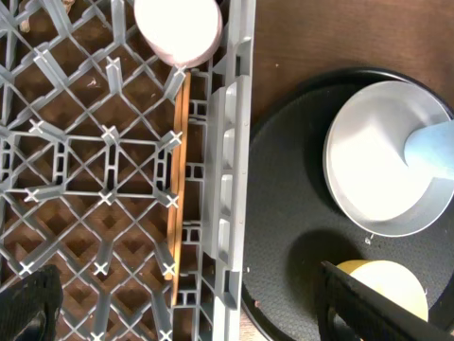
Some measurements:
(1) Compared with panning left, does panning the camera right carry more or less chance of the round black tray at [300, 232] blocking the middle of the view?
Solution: more
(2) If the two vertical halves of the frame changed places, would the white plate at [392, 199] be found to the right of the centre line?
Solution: no
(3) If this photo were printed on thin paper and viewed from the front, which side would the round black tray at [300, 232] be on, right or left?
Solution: right
